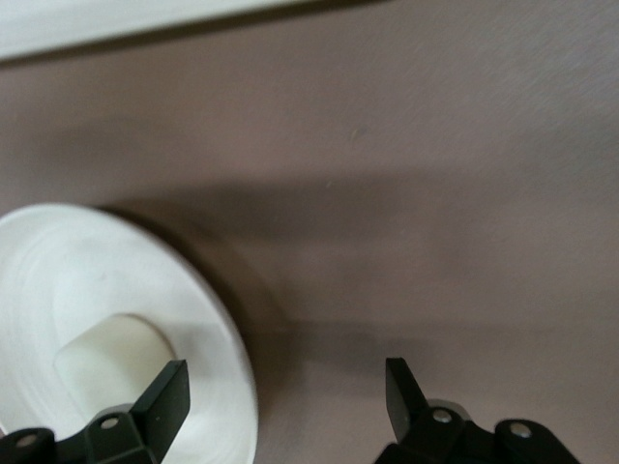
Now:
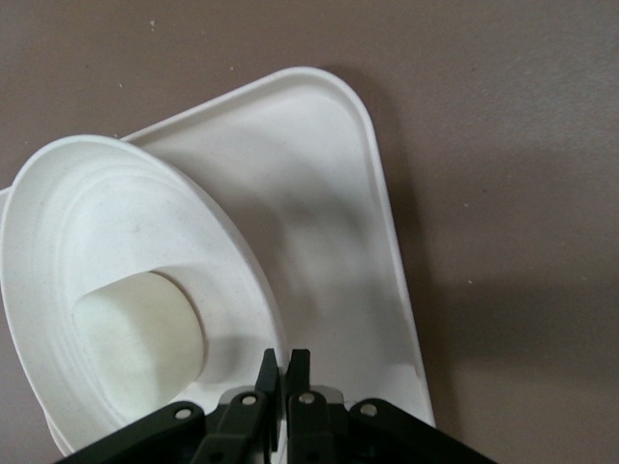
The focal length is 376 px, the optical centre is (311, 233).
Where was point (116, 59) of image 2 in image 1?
out of view
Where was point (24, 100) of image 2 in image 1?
out of view
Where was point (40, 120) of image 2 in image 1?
out of view
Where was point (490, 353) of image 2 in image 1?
out of view
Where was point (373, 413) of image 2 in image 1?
on the gripper
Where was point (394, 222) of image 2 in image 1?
out of view
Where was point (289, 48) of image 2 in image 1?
out of view
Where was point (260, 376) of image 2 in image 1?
on the gripper
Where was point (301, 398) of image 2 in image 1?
on the gripper
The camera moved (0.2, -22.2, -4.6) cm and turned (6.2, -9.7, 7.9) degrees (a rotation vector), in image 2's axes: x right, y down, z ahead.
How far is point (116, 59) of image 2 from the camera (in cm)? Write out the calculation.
Match in image 1: out of view, so can't triangulate
Depth by eye ≈ 21.4 cm
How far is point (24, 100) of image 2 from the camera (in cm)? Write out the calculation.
Match in image 1: out of view, so can't triangulate
Depth by eye ≈ 25.5 cm
